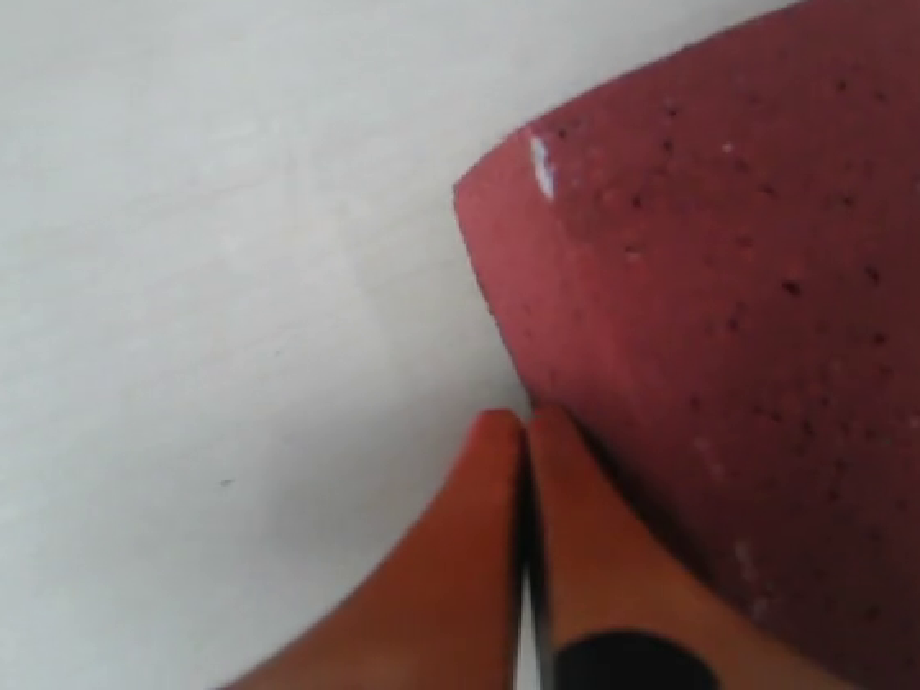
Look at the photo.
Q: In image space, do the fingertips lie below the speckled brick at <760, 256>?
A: yes
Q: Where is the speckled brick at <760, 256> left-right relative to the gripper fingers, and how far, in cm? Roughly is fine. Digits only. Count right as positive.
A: 3
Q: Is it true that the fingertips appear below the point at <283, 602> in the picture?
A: no
